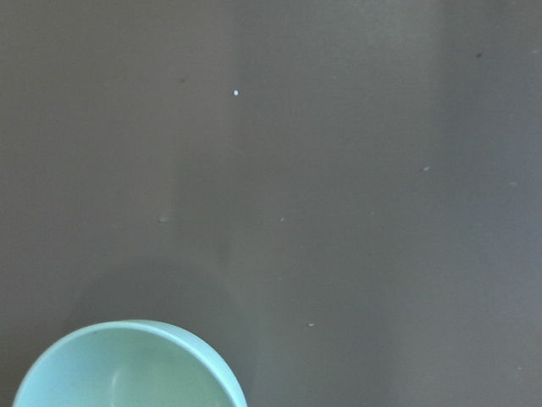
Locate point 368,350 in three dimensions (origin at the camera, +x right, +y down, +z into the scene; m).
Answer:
(0.059, 0.091, 0.239)

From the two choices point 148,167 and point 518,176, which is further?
point 148,167

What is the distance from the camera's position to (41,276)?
0.273 m

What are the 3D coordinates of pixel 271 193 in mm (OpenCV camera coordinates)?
(0, -5, 250)

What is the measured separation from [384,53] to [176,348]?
0.227 metres

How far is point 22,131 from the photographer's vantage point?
0.908ft

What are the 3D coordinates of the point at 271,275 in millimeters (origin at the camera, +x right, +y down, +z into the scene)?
(0, 46, 249)

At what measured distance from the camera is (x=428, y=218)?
23.6cm

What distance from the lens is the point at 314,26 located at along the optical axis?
248 mm

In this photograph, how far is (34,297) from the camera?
0.273 m

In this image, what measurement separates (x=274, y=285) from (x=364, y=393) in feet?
0.279

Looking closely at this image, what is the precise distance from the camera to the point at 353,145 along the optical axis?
0.798 feet

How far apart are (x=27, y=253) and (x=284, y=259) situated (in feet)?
0.597

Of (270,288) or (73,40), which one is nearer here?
(270,288)

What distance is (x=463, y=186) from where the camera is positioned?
233mm

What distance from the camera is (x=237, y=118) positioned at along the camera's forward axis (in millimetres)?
254

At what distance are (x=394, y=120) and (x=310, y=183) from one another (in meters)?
0.064

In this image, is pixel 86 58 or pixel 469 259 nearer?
pixel 469 259

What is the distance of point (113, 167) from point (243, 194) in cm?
9.2

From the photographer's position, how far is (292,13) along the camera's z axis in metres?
0.250

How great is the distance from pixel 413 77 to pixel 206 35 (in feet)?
0.445
